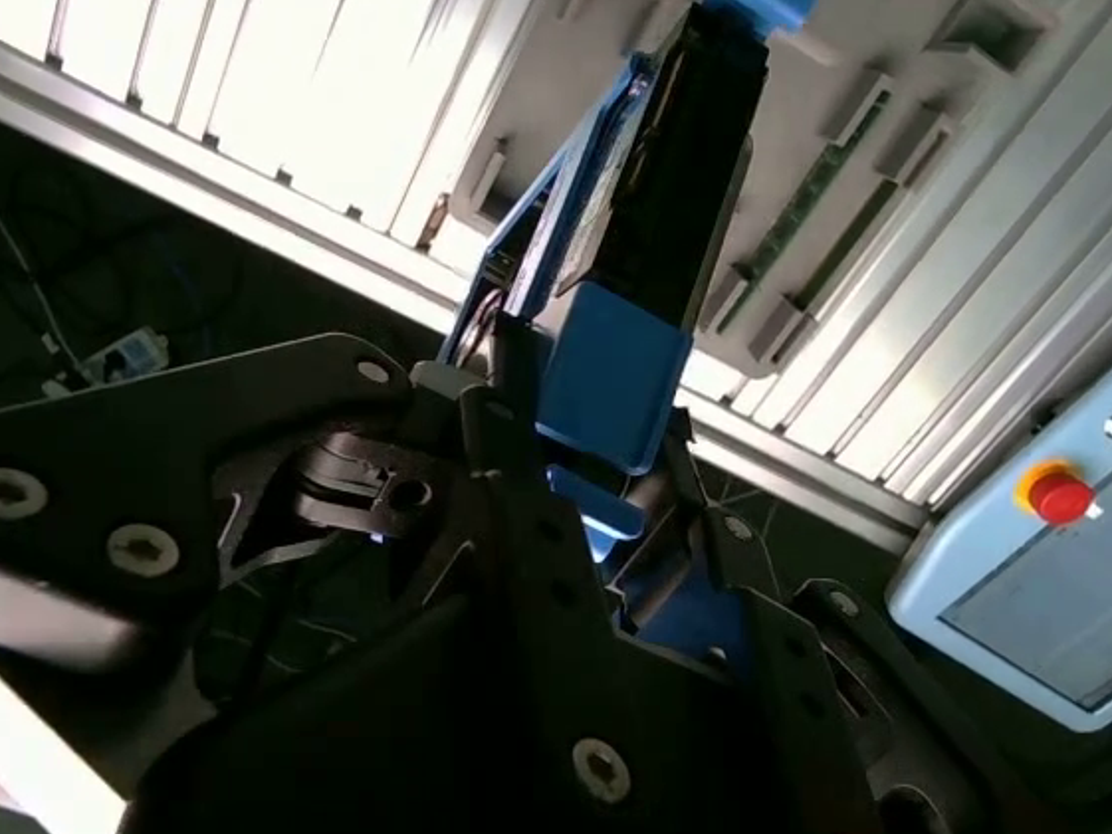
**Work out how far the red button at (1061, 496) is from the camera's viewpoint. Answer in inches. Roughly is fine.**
17 in

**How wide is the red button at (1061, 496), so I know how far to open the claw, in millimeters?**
30 mm

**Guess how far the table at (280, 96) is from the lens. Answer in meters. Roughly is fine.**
0.39 m

